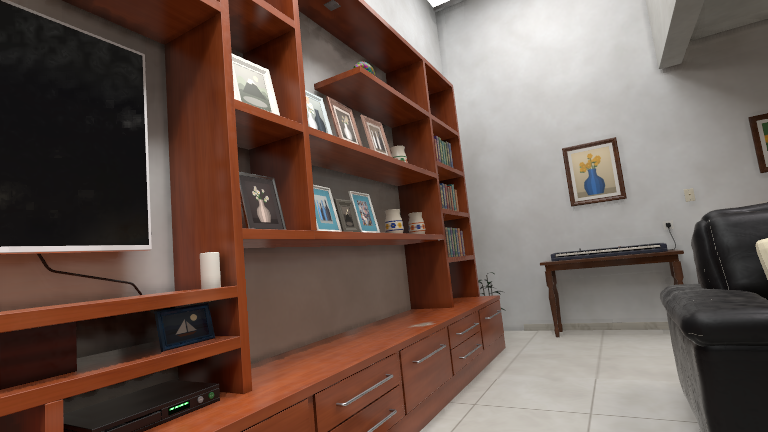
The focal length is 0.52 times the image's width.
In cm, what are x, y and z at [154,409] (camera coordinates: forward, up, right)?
(116.3, -55.3, -65.6)

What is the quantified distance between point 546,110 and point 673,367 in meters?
2.73

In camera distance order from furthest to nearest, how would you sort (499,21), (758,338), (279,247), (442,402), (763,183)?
1. (499,21)
2. (763,183)
3. (442,402)
4. (279,247)
5. (758,338)

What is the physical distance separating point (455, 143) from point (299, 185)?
243.1 cm

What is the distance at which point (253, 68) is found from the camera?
72.34 inches

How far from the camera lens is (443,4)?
498.4 centimetres

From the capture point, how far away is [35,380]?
998 millimetres

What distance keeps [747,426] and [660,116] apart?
11.052ft

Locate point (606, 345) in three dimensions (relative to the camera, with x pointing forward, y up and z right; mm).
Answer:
(3395, -1082, 1858)

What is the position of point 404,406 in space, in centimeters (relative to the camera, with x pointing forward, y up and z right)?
(197.6, -92.6, 10.0)

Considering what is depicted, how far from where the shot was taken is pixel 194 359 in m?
1.26

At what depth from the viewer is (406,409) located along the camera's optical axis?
197.1 centimetres

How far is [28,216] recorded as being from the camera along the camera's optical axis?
3.757 feet

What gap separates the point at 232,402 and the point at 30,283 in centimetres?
70.6

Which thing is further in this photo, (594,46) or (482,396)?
(594,46)

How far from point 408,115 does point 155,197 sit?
6.967 ft

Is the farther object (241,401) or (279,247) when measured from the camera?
(279,247)

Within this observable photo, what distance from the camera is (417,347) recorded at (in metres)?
2.17

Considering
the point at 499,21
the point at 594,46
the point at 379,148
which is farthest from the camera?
the point at 499,21

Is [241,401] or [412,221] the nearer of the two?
[241,401]

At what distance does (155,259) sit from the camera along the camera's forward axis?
5.131 ft

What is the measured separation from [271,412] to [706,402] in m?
1.45

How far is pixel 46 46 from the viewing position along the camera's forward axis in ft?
4.08
